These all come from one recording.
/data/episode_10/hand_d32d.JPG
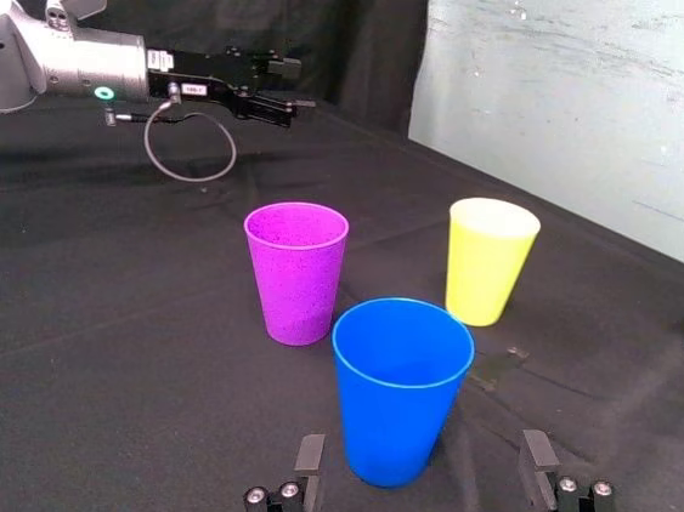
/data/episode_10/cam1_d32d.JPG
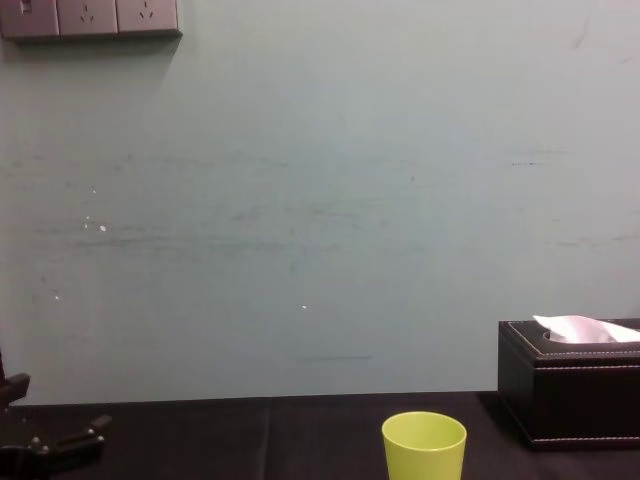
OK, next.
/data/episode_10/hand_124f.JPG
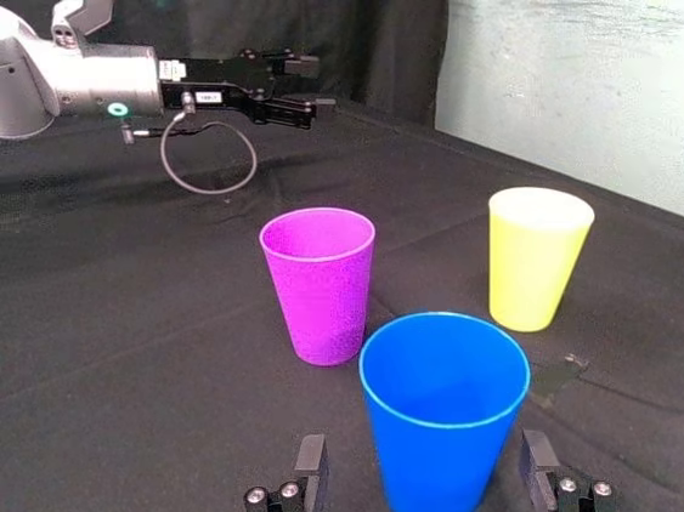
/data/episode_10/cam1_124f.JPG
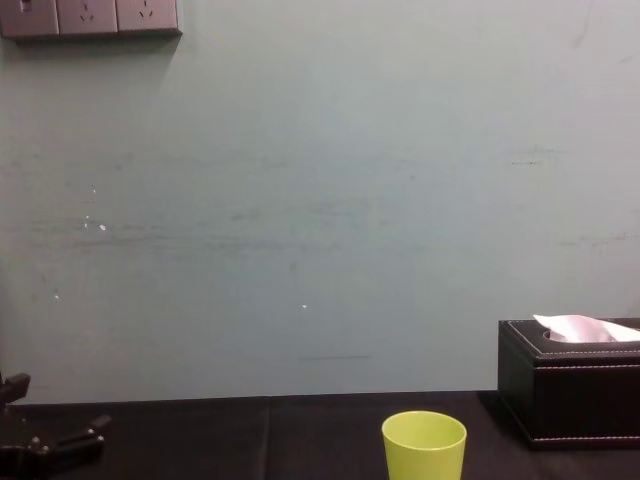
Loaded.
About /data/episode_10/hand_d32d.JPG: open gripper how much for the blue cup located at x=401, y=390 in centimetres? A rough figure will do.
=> Maybe 6 cm.
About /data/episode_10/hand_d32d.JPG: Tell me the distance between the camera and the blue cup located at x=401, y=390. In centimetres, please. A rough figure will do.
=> Somewhere near 19 cm.
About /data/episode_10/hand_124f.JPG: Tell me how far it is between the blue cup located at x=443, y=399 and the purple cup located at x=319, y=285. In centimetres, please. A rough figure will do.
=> Around 9 cm.
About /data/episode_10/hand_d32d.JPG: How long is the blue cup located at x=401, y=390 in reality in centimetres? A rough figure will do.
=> It's 9 cm long.
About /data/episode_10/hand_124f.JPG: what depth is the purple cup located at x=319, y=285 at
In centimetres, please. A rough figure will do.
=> Maybe 25 cm.
